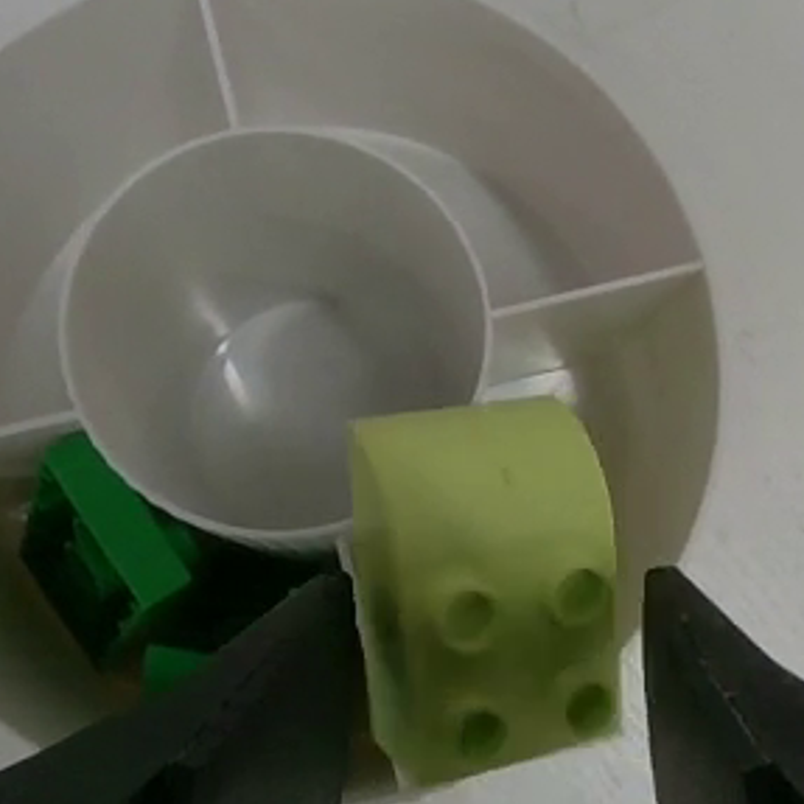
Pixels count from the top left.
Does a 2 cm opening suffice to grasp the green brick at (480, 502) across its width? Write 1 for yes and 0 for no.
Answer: 0
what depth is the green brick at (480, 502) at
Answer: ~0.142 m
